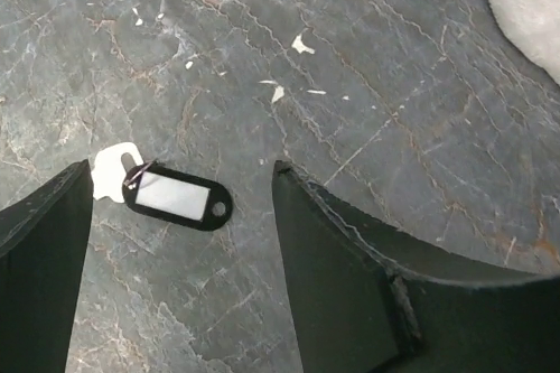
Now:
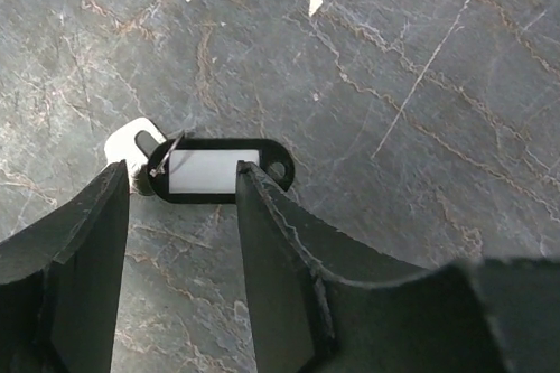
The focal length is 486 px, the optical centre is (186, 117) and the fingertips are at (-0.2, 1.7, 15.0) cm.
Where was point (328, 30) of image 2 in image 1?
[283, 116]
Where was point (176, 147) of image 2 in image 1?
[147, 170]
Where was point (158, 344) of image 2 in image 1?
[92, 320]
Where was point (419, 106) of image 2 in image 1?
[336, 189]
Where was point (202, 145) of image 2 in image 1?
[169, 173]
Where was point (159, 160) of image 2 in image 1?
[132, 176]
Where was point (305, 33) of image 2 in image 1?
[265, 113]
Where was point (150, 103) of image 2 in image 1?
[139, 134]
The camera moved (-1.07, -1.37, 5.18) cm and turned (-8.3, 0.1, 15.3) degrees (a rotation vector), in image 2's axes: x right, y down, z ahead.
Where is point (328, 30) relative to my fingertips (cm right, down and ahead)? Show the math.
Match in image 1: (283, 116)
Lens distortion: small
Corrected for the turn = (283, 116) rotated by (8.3, -0.1, -15.3) degrees = (270, 20)
Shift in x = 270 - 328 = -58 px
Pixels from centre = 270 - 186 = 84 px
Depth = (focal length * move right - pixels from centre * move ahead) / shift = (486 * (-1.07) - 84 * 5.18) / (-58) = (-520.02 - 435.12) / (-58) = -955.14 / (-58) = 16.5 cm
Right of the camera = (x - centre x) * depth / focal length = (328 - 186) * 16.5 / 486 = 4.8 cm
Down from the camera = (y - centre y) * depth / focal length = (30 - 117) * 16.5 / 486 = -3.0 cm
Offset = (right, down, depth) - fingertips = (4.8, -3.0, 16.5) - (-0.2, 1.7, 15.0) = (5.0, -4.7, 1.5) cm
Between the fingers? no
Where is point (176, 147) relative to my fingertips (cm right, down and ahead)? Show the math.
Match in image 1: (147, 170)
Lens distortion: small
Corrected for the turn = (147, 170) rotated by (8.3, -0.1, -15.3) degrees = (152, 109)
Shift in y = 109 - 147 = -38 px
Pixels from centre = 109 - 117 = -8 px
Depth = (focal length * move down - pixels from centre * move ahead) / shift = (486 * (-1.37) - (-8) * 5.18) / (-38) = (-665.82 - (-41.44)) / (-38) = -624.38 / (-38) = 16.4 cm
Right of the camera = (x - centre x) * depth / focal length = (176 - 186) * 16.4 / 486 = -0.3 cm
Down from the camera = (y - centre y) * depth / focal length = (147 - 117) * 16.4 / 486 = 1.0 cm
Offset = (right, down, depth) - fingertips = (-0.3, 1.0, 16.4) - (-0.2, 1.7, 15.0) = (-0.1, -0.7, 1.4) cm
Between the fingers? maybe
